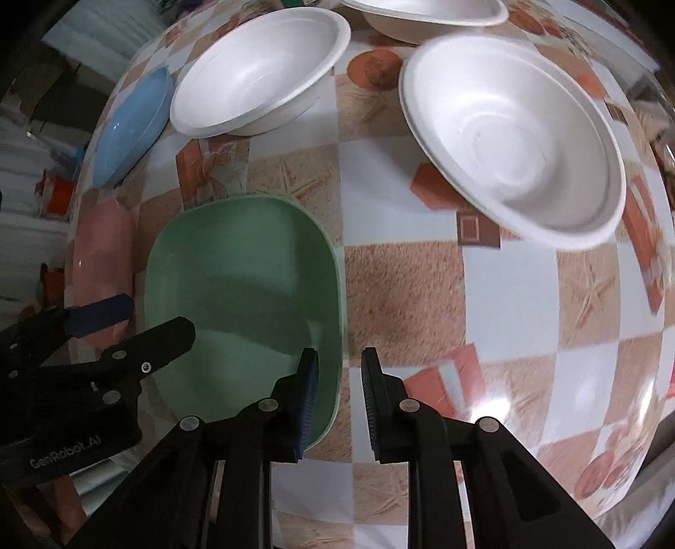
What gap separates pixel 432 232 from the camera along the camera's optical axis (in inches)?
5.06

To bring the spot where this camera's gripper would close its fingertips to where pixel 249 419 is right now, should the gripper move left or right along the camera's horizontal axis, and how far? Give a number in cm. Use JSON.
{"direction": "left", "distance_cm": 2.9}

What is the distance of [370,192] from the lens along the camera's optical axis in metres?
0.136

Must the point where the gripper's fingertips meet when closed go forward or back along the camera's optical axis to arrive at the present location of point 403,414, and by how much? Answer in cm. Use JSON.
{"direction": "back", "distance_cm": 5.8}

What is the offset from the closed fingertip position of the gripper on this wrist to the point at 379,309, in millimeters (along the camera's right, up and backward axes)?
(19, 26, -5)

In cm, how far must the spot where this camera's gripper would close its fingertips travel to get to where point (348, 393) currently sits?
2.4

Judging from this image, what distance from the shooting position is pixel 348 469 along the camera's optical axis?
0.448 ft

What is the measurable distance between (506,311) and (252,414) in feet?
0.422

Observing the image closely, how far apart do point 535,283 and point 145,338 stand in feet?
0.680

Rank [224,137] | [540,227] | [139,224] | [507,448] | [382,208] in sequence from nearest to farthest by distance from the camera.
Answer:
[507,448]
[540,227]
[382,208]
[224,137]
[139,224]

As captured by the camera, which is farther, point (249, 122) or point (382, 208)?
point (382, 208)

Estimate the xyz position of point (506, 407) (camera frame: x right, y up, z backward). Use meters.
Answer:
(0.096, -0.069, -0.117)

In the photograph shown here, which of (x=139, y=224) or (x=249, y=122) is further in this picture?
(x=139, y=224)

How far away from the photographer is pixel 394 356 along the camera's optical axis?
13.2 cm

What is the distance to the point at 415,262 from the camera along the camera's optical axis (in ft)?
0.428

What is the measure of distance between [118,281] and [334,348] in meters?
0.180

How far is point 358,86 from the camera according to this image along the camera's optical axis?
138 mm

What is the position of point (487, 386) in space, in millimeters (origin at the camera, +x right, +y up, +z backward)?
(82, -54, -120)

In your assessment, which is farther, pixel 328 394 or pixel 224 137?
pixel 224 137

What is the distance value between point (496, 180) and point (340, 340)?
0.417 ft

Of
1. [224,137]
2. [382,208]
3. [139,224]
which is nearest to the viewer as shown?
[382,208]

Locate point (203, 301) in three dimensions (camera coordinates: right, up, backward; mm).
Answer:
(-92, -9, -158)

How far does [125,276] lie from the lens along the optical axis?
163 millimetres

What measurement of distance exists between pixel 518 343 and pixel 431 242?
7.5 cm

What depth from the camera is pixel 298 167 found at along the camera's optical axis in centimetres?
14.6

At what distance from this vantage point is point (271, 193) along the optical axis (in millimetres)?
149
